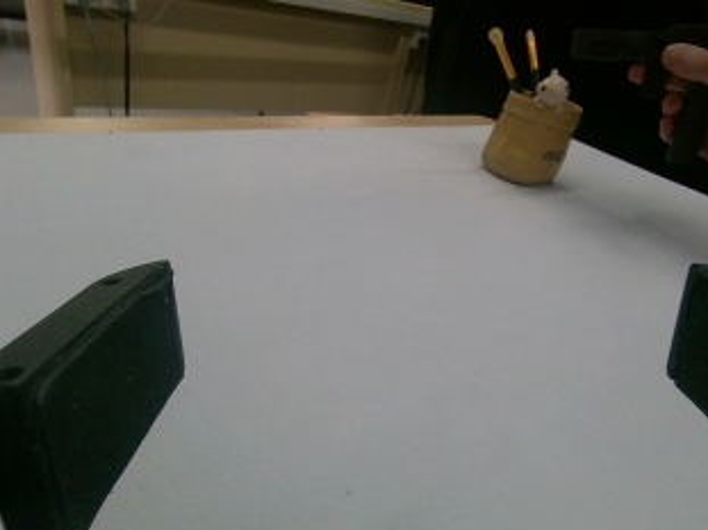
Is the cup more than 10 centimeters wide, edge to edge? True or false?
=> False
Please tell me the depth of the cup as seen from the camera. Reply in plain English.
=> The camera is 46.3 centimeters from the cup.
